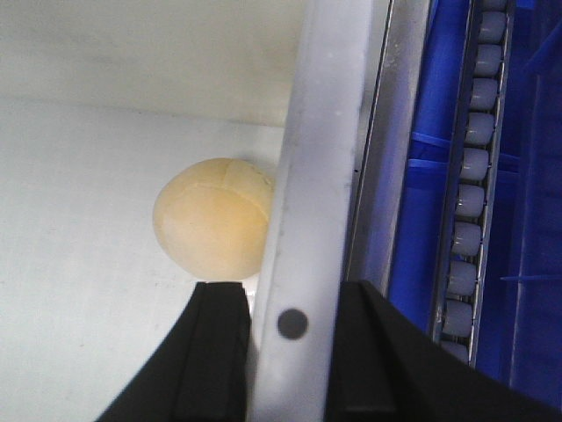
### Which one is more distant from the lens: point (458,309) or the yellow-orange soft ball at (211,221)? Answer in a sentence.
Between point (458,309) and the yellow-orange soft ball at (211,221), the more distant from the lens is point (458,309).

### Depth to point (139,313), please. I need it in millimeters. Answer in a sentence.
Point (139,313) is at a depth of 314 mm.

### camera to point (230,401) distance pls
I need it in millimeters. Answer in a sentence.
The distance between the lens and point (230,401) is 73 mm.

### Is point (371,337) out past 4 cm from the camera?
Yep

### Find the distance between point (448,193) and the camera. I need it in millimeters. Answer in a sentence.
Point (448,193) lies at roughly 397 mm from the camera.

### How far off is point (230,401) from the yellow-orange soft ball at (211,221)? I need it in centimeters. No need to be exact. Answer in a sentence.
The distance from the yellow-orange soft ball at (211,221) to point (230,401) is 17 cm.

